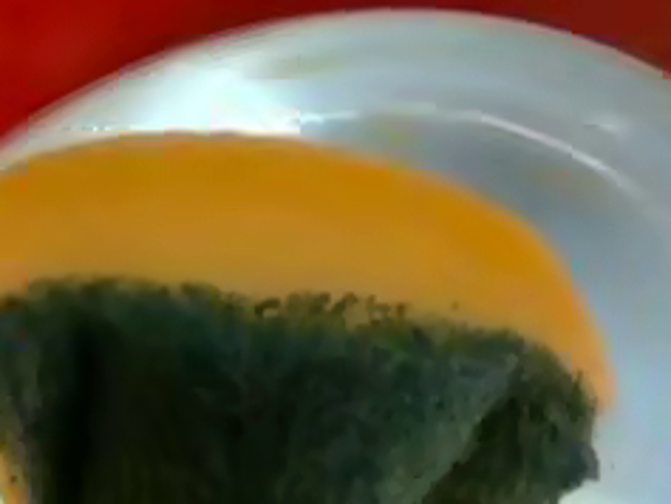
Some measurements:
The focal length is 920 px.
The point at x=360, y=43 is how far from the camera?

The z-distance from the camera to the point at x=360, y=43 is 14.6 centimeters.

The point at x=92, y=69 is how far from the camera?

The z-distance from the camera to the point at x=92, y=69 is 13.6 centimeters.

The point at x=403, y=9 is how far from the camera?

The z-distance from the camera to the point at x=403, y=9 is 15.1 centimeters.

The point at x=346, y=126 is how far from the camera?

The z-distance from the camera to the point at x=346, y=126 is 15.0 centimeters.

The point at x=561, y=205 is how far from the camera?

The z-distance from the camera to the point at x=561, y=205 is 16.3 centimeters.

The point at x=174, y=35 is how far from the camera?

The z-distance from the camera to the point at x=174, y=35 is 13.9 centimeters.

